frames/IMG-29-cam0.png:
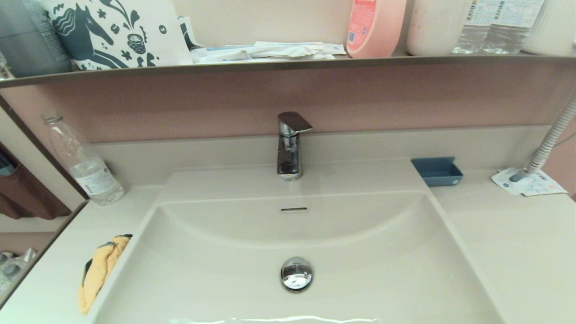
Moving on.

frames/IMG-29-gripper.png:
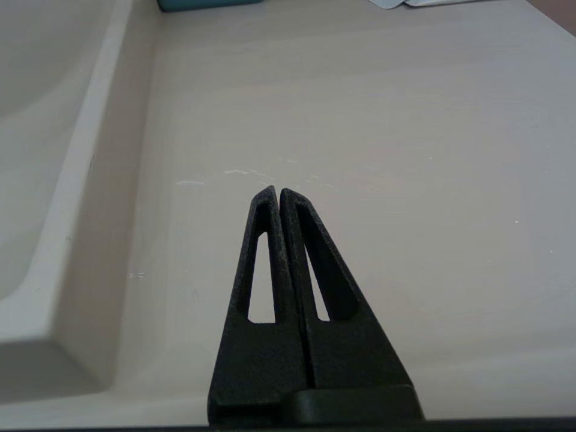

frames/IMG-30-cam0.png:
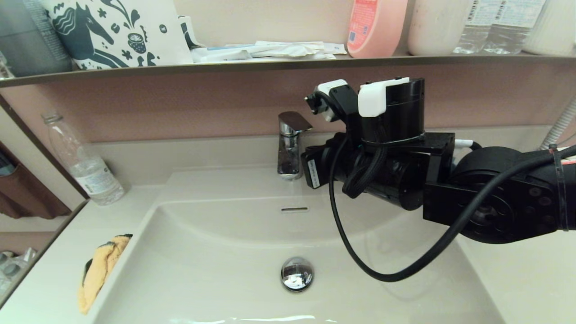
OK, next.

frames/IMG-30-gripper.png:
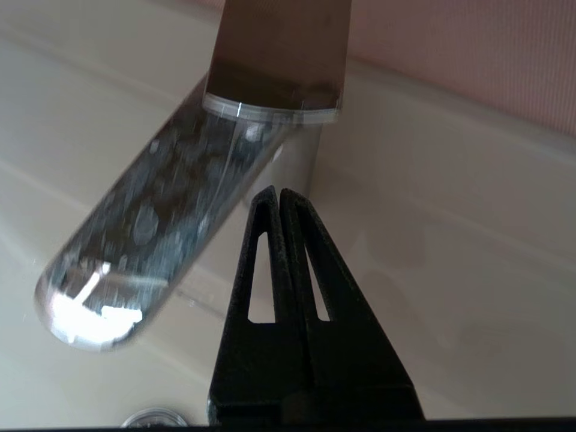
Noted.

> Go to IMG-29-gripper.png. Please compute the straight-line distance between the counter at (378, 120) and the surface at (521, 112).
10.5 centimeters.
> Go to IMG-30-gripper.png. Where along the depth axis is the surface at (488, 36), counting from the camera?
17.6 centimeters.
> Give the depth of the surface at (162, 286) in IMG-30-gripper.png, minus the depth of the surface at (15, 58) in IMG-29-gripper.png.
-23.3 centimeters.
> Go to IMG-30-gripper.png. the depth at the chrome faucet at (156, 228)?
11.4 centimeters.
